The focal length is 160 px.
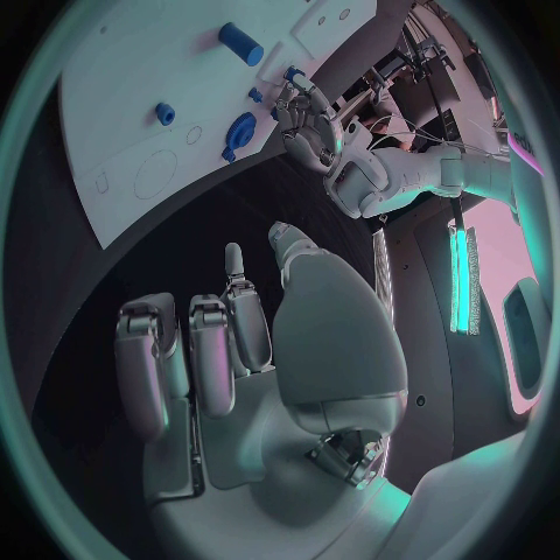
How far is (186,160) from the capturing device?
7.08 inches

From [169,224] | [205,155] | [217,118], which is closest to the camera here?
[217,118]

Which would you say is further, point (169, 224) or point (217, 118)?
point (169, 224)

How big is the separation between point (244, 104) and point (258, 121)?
8.0 centimetres

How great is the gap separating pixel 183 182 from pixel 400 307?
6.642 feet

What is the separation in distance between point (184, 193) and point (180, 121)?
187 mm

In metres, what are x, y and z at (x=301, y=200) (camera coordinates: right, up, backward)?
(0.204, 0.505, -1.176)

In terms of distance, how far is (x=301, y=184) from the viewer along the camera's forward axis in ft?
3.991

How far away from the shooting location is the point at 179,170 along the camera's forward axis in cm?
18.3

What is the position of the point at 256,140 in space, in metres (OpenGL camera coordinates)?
(-0.046, 0.260, -0.311)

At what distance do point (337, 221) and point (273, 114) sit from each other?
147.9 cm

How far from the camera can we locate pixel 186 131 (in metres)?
0.139

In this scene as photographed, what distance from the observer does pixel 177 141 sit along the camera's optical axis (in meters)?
0.140

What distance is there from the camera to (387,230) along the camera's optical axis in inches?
85.51

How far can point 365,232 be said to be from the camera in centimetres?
212.9

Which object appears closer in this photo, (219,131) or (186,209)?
(219,131)

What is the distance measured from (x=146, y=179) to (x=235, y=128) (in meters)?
0.148

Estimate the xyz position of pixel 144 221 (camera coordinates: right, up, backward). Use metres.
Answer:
(-0.236, 0.084, -0.215)

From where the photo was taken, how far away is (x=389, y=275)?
70.29 inches

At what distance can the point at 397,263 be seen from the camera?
1768 mm

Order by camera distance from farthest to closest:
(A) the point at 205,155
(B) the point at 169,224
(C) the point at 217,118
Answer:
1. (B) the point at 169,224
2. (A) the point at 205,155
3. (C) the point at 217,118

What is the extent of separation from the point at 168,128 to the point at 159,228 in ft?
0.682

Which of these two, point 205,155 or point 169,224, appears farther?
point 169,224
